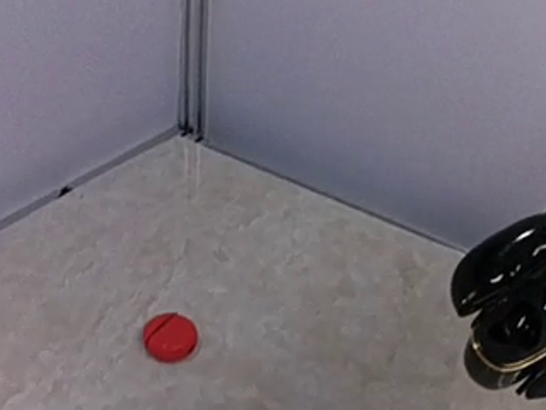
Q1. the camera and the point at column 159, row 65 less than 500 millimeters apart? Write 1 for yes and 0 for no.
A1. 0

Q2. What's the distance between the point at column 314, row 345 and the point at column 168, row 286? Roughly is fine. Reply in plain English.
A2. The segment joining the point at column 314, row 345 and the point at column 168, row 286 has a length of 16 centimeters.

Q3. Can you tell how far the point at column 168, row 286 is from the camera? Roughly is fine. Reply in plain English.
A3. The distance from the camera to the point at column 168, row 286 is 61 centimeters.

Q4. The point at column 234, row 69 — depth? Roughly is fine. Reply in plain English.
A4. From the lens, the point at column 234, row 69 is about 87 centimeters away.

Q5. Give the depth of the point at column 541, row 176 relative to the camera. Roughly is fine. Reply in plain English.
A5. The camera is separated from the point at column 541, row 176 by 66 centimeters.

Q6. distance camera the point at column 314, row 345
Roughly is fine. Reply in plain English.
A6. In this image, the depth of the point at column 314, row 345 is roughly 55 centimeters.

